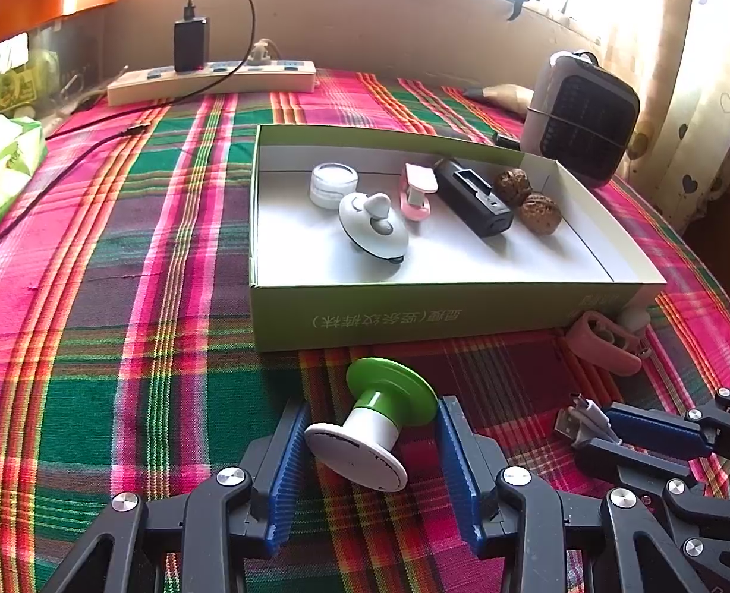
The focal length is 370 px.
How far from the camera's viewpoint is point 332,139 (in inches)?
8.78

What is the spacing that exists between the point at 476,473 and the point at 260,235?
153 millimetres

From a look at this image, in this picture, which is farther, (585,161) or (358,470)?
(585,161)

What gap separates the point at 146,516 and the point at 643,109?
0.676 meters

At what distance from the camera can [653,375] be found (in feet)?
0.559

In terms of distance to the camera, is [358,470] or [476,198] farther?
[476,198]

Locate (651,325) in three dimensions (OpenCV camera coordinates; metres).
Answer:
(0.204, 0.018, 0.203)

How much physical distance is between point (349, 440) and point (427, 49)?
64.1 cm

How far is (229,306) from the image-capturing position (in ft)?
0.499

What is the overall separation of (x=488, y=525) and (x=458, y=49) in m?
0.681

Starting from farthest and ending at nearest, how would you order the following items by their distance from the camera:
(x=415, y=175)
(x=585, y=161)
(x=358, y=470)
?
(x=585, y=161) > (x=415, y=175) > (x=358, y=470)

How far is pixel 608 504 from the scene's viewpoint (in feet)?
0.192

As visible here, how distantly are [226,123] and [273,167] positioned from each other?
0.357ft

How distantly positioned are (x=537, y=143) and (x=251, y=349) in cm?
32.7

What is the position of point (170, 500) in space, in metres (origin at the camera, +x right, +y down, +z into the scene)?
(-0.047, 0.048, 0.069)

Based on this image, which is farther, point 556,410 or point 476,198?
point 476,198

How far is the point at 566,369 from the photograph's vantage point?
0.529ft

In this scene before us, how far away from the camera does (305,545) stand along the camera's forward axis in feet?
0.311

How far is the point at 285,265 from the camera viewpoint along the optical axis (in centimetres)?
17.2

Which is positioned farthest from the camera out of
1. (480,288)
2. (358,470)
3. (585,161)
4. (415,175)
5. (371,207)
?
(585,161)

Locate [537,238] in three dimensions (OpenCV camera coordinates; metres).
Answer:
(0.121, -0.042, 0.235)

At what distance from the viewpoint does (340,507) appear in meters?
0.105

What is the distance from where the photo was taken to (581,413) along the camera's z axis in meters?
0.128
